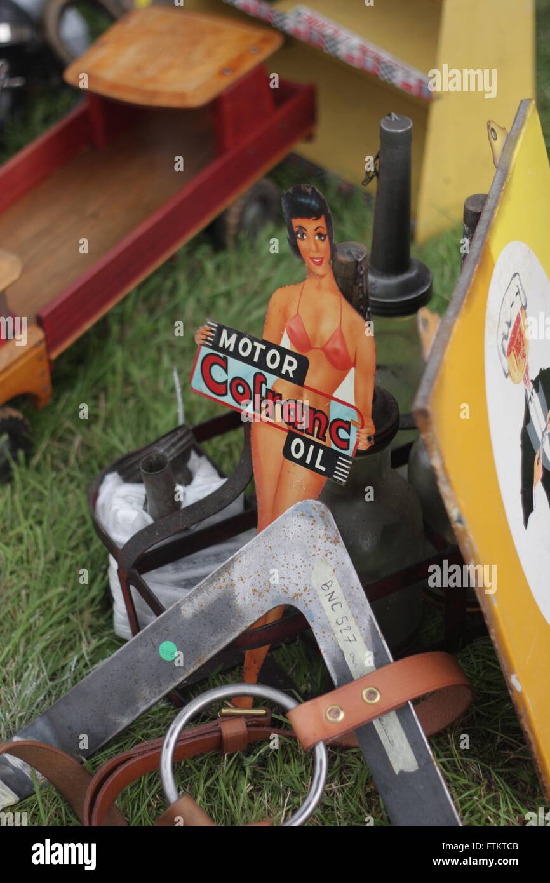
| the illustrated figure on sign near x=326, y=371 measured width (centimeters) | 12.1 |
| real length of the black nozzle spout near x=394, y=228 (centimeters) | 14.5 |
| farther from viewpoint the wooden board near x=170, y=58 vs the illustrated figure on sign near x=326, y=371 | wooden board |
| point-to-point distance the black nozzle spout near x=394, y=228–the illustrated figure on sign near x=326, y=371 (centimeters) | 13.2 |
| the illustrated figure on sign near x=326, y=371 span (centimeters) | 32.8 |
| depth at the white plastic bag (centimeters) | 118.5 |
